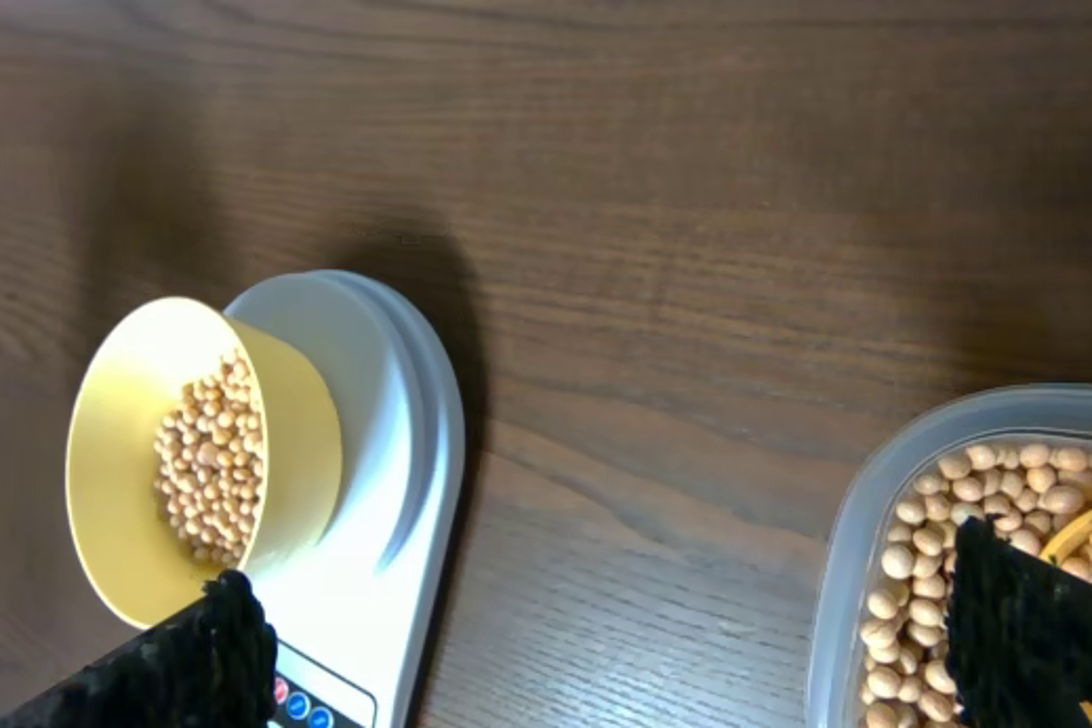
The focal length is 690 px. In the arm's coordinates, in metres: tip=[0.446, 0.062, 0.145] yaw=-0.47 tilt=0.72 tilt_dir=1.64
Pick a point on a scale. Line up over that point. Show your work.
Scale: pixel (350, 596)
Where the gripper would land: (771, 547)
Offset right in the picture ≈ -0.166 m
Offset up in the picture ≈ -0.025 m
Picture right, in the arm's axes = (cos(yaw), sin(yaw)) = (cos(-0.47), sin(-0.47)) = (0.892, -0.453)
Picture up, in the arm's axes = (-sin(yaw), cos(yaw)) = (0.453, 0.892)
Move = offset right × picture right + offset up × picture up = -0.166 × (0.892, -0.453) + (-0.025) × (0.453, 0.892) = (-0.159, 0.053) m
New position = tip + move = (0.446, 0.062) + (-0.159, 0.053) = (0.287, 0.115) m
Distance to move = √((-0.159)² + 0.053²) = 0.168 m
Already lined up (within 0.02 m)? 0.168 ≥ 0.02, so no
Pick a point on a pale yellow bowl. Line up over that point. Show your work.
Pale yellow bowl: pixel (163, 348)
Where the gripper would land: (771, 547)
Offset right in the picture ≈ -0.221 m
Offset up in the picture ≈ 0.074 m
Picture right, in the arm's axes = (cos(yaw), sin(yaw)) = (cos(-0.47), sin(-0.47)) = (0.892, -0.453)
Picture up, in the arm's axes = (-sin(yaw), cos(yaw)) = (0.453, 0.892)
Move = offset right × picture right + offset up × picture up = -0.221 × (0.892, -0.453) + 0.074 × (0.453, 0.892) = (-0.164, 0.166) m
New position = tip + move = (0.446, 0.062) + (-0.164, 0.166) = (0.282, 0.228) m
Distance to move = √((-0.164)² + 0.166²) = 0.233 m
Already lined up (within 0.02 m)? 0.233 ≥ 0.02, so no
